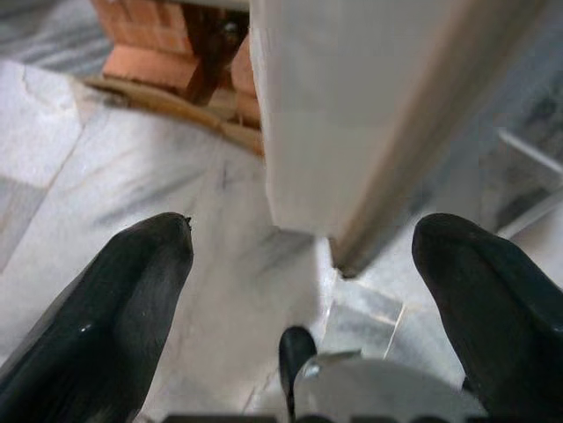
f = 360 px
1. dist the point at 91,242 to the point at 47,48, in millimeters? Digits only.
559
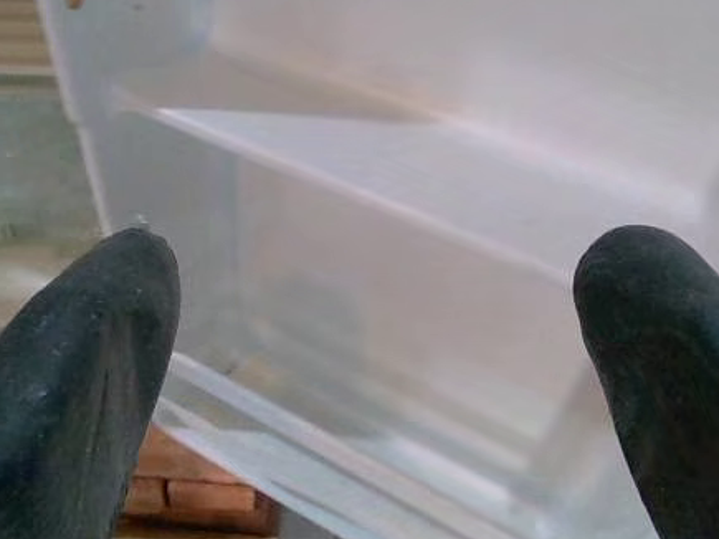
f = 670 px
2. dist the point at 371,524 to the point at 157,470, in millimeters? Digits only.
279
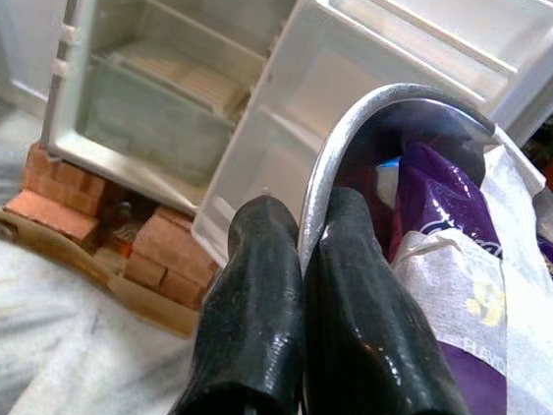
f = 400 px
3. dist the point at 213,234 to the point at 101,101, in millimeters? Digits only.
442
